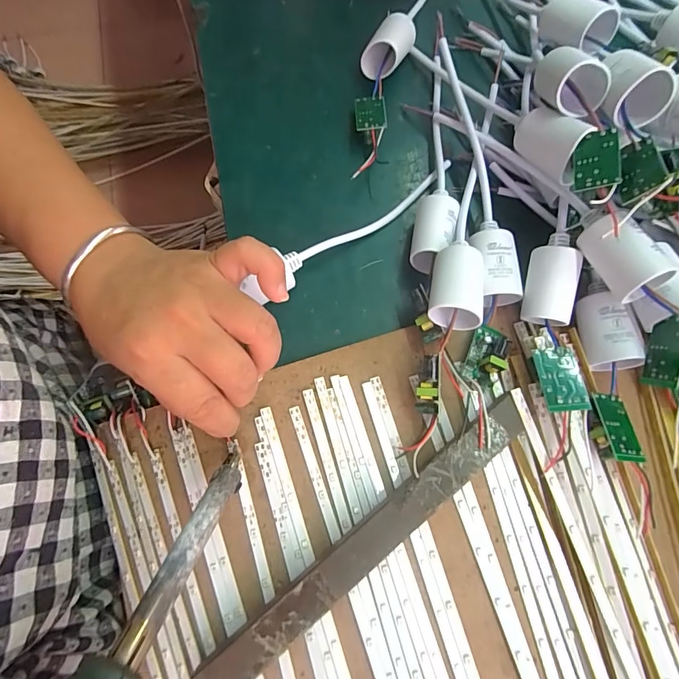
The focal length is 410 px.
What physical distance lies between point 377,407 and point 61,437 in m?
0.16

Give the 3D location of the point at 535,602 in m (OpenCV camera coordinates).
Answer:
(0.104, 0.140, 0.220)

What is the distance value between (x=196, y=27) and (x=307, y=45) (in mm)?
91

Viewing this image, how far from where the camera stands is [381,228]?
28.1 cm

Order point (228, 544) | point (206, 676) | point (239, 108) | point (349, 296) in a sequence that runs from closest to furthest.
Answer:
point (206, 676) → point (228, 544) → point (349, 296) → point (239, 108)

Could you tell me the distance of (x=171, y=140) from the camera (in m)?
1.13

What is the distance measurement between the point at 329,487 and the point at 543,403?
130 millimetres

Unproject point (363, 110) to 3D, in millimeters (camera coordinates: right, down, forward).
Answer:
(17, -165, 299)

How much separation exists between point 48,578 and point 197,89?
1219 mm

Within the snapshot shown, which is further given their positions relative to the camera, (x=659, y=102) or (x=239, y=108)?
(x=239, y=108)

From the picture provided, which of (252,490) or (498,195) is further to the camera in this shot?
(498,195)

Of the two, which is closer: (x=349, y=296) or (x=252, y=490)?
(x=252, y=490)

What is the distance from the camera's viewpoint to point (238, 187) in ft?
0.96

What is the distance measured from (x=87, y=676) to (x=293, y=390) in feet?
0.49

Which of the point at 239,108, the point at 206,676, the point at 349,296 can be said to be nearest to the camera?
the point at 206,676

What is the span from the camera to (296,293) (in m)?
0.27

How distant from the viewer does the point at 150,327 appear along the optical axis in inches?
7.55

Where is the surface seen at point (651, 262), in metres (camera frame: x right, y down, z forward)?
(0.154, -0.038, 0.204)

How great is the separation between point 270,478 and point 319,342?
0.281 feet

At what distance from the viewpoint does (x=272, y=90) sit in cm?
31.5

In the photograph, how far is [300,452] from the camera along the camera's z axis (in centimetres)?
24.0

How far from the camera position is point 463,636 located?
0.710 feet

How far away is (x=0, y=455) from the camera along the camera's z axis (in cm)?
17.5
